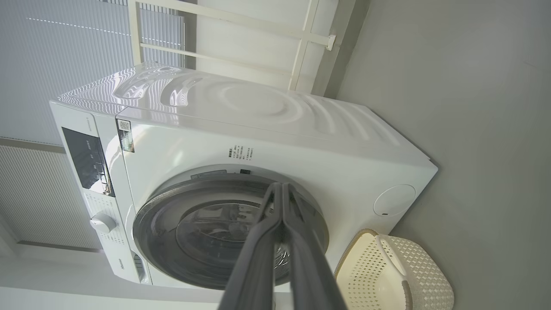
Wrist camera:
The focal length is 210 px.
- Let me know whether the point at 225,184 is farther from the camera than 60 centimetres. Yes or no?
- No
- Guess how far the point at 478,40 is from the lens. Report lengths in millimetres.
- 416 millimetres
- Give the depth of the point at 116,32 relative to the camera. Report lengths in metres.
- 1.017 metres
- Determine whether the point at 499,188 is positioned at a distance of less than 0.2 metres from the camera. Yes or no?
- No
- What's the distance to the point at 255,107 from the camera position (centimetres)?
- 51.4 centimetres
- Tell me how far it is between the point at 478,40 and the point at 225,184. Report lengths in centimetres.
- 59.8 centimetres
